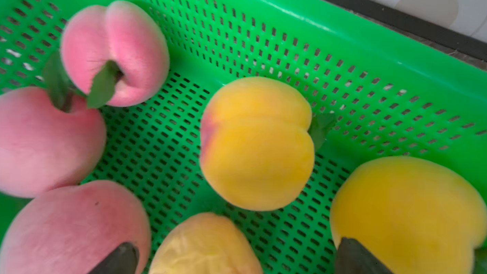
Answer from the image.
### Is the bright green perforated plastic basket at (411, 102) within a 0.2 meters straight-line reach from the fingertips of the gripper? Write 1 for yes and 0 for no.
1

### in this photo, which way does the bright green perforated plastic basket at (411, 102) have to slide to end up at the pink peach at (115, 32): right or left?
left

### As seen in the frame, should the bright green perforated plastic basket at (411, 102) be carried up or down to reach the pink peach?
up

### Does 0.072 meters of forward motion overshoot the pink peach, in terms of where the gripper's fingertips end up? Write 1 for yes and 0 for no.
0

